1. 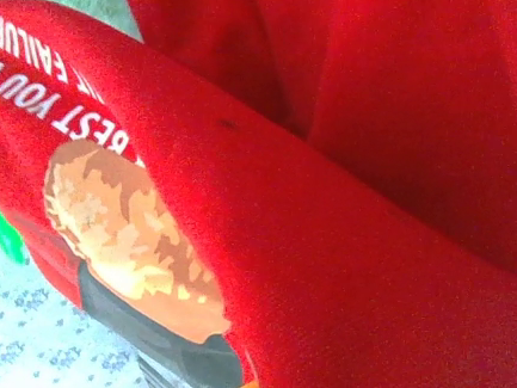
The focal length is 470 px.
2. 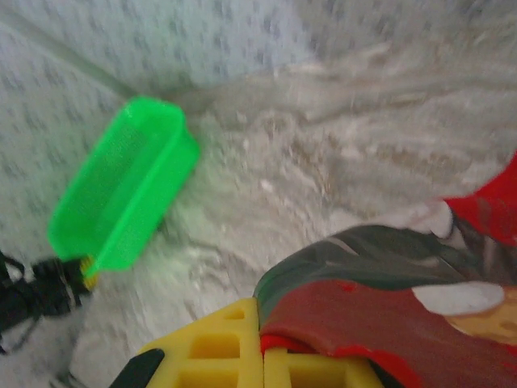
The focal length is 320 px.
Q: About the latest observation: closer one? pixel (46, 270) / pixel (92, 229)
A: pixel (46, 270)
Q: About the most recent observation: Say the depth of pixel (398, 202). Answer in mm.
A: 429
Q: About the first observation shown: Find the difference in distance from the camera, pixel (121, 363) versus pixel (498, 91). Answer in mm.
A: 731
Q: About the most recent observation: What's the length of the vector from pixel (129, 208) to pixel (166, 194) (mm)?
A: 83
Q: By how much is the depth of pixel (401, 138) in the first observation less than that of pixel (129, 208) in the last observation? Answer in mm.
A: 432
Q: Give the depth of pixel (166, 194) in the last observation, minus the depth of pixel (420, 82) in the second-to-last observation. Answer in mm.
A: 501
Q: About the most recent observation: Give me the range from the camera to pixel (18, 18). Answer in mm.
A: 650
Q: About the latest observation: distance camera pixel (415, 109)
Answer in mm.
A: 457
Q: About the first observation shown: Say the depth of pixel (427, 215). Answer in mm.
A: 127
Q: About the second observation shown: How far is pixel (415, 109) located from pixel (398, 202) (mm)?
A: 143
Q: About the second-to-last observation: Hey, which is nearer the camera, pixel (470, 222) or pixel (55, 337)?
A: pixel (470, 222)
